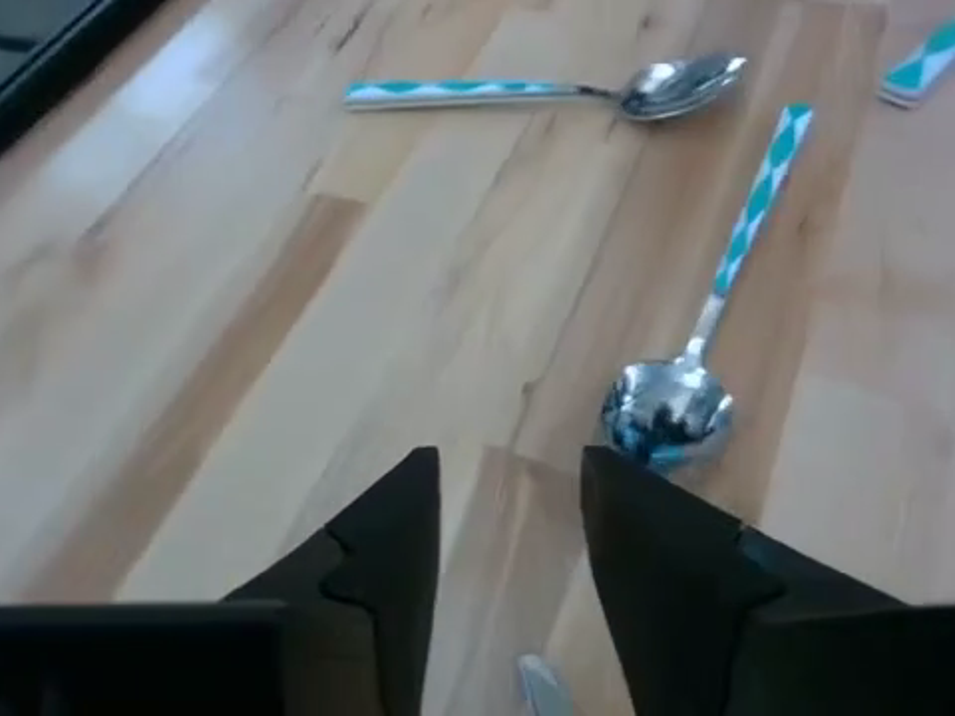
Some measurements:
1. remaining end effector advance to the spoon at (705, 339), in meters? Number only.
0.110
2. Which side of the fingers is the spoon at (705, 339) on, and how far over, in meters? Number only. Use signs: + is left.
-0.074
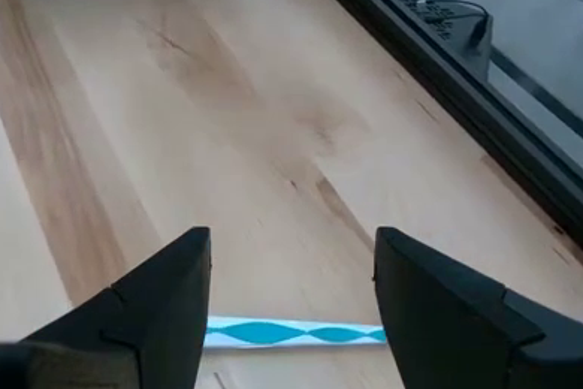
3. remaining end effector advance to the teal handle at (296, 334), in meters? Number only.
0.056
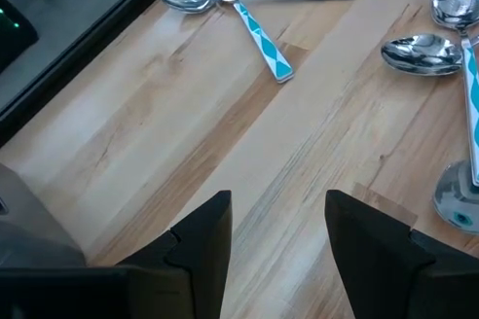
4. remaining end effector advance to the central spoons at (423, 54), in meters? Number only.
0.128
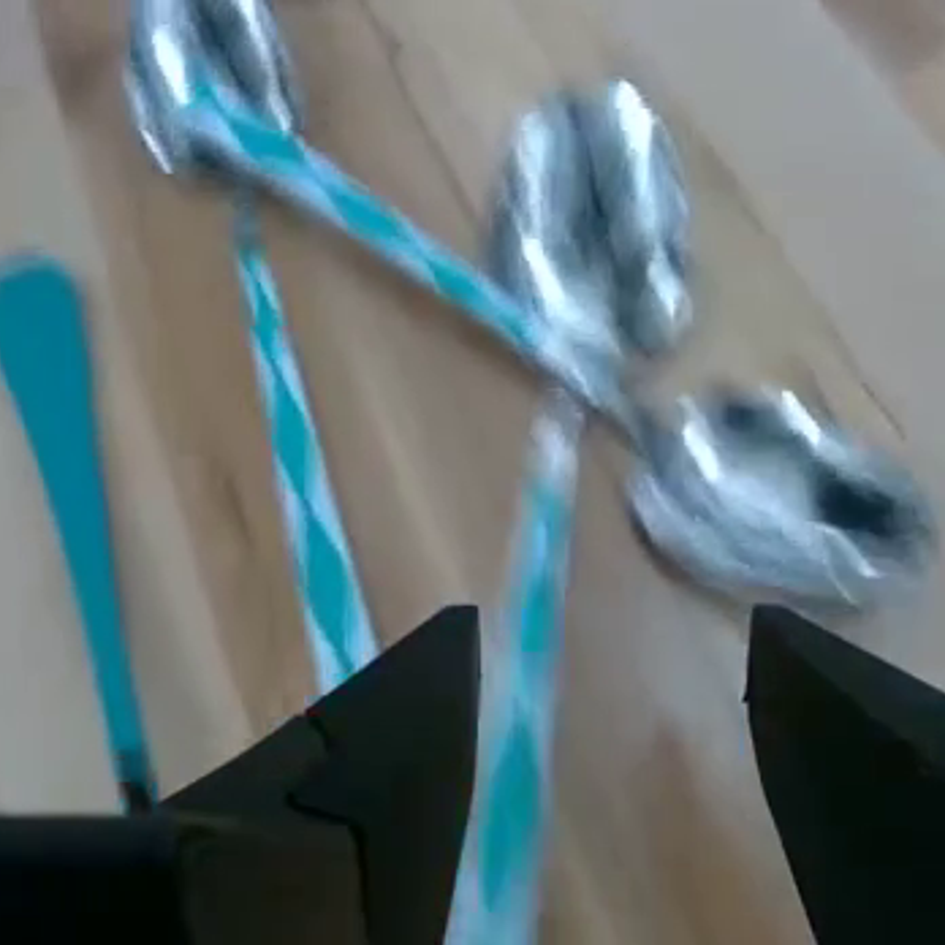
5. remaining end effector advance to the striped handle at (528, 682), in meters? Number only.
0.032
